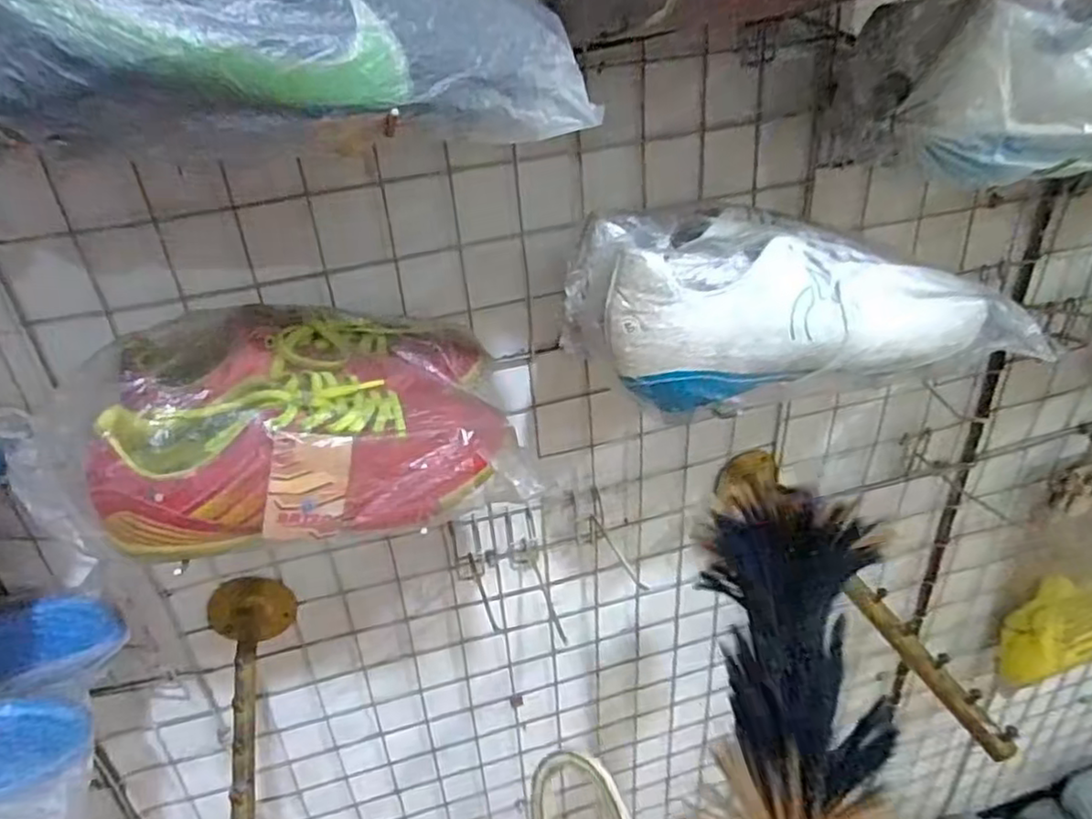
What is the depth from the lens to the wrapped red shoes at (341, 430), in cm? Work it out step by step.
Edge pixels: (84, 480), (508, 421)
Physical size across the line of sight ≈ 25.2 cm
Size in pixels = √((508 − 84)² + (480 − 421)²) = 428 px
Focal length ≈ 670 px
Depth = focal length × physical size / size in pixels = 670 × 25.2 / 428 = 39.4 cm
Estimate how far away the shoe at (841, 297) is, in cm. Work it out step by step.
Edge pixels: (567, 347), (1003, 294)
Physical size across the line of sight ≈ 27.5 cm
Size in pixels = √((1003 − 567)² + (347 − 294)²) = 439 px
Depth = focal length × physical size / size in pixels = 670 × 27.5 / 439 = 42.0 cm
